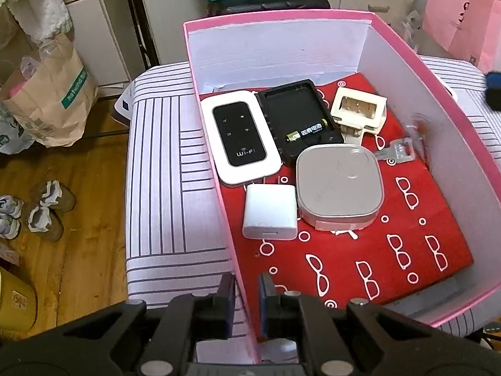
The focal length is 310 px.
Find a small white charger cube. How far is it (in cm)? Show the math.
Pixel: (271, 218)
Opposite edges: (269, 240), (271, 184)
Size in pixels = sqrt((271 - 269)**2 + (240 - 184)**2) = 56 px
Actual size ~ 4.6 cm
Distance = focal length * actual size / size in pixels = 310 * 4.6 / 56 = 25.5 cm
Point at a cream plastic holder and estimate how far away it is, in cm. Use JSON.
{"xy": [358, 108], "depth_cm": 28.3}
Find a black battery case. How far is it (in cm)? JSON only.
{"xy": [297, 119], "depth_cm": 29.4}
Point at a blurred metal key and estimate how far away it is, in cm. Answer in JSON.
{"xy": [397, 150], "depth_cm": 27.1}
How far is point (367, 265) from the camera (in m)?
0.231
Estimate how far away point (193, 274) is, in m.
0.250
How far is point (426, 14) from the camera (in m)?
0.778
